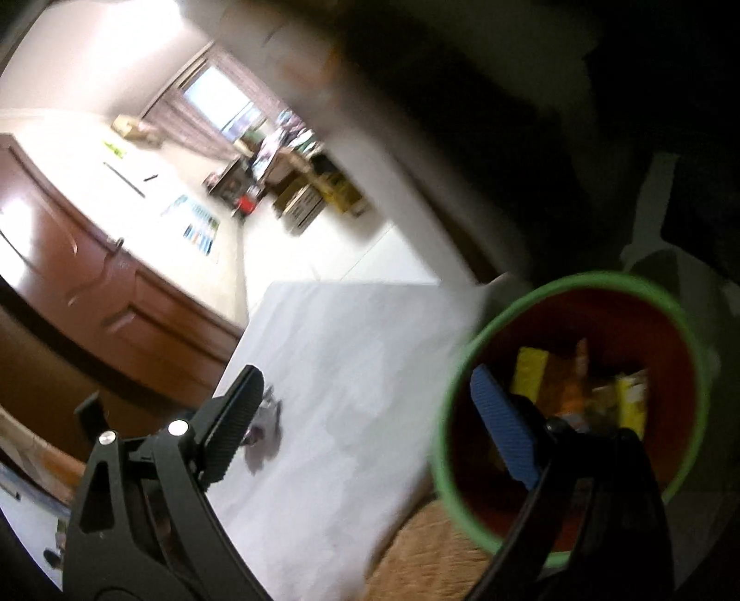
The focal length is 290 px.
point column 163, row 97 range from camera: 2598 mm
point column 387, row 334 camera range: 346 mm
depth reading for point column 498, row 390: 91 mm
